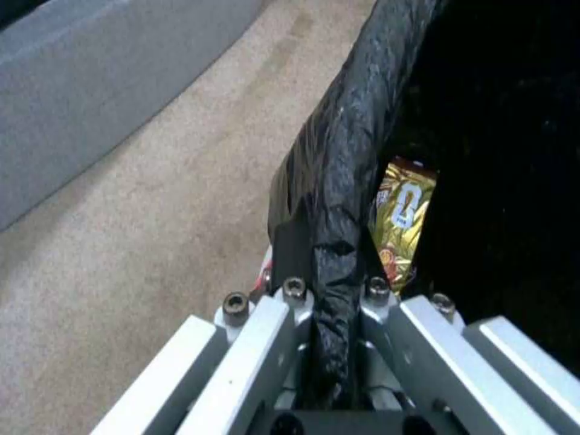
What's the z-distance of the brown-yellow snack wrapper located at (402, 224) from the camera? 25.2 cm
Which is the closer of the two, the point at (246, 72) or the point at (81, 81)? the point at (81, 81)
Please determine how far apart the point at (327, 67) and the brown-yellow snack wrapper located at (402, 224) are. 50.0 cm
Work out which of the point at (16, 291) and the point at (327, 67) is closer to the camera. the point at (16, 291)
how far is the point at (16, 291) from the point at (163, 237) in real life 19.3 cm
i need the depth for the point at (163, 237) 45.2 cm
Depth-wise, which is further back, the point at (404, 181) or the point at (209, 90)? the point at (209, 90)
